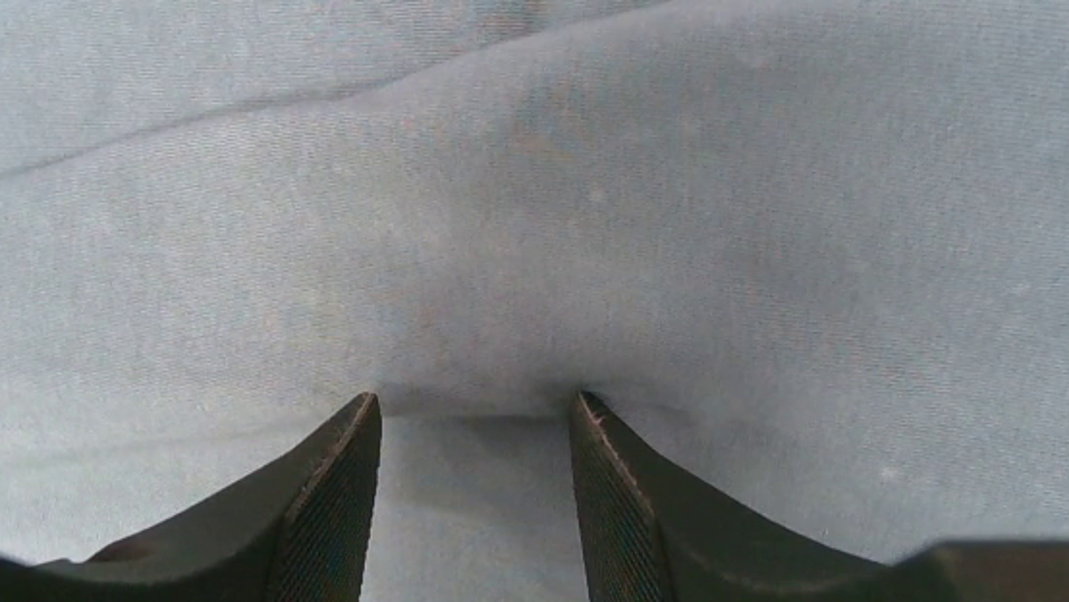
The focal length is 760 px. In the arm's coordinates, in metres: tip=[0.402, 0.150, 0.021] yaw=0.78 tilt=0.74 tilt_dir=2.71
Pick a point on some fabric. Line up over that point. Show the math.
Fabric: pixel (709, 136)
Going straight down, the gripper lands at: (489, 396)
Error right in the picture ≈ 0.041 m
Error up in the picture ≈ 0.053 m
Picture right, in the arm's axes = (cos(yaw), sin(yaw)) = (cos(0.78), sin(0.78)) = (0.711, 0.703)
Picture up, in the arm's axes = (-sin(yaw), cos(yaw)) = (-0.703, 0.711)
Move = error right · picture right + error up · picture up = 0.041 · (0.711, 0.703) + 0.053 · (-0.703, 0.711) = (-0.008, 0.067) m
Goal = tip + move = (0.402, 0.150) + (-0.008, 0.067) = (0.394, 0.217) m
Length of the move = √((-0.008)² + 0.067²) = 0.067 m
Lined up already (within 0.02 m)? 0.067 ≥ 0.02, so no
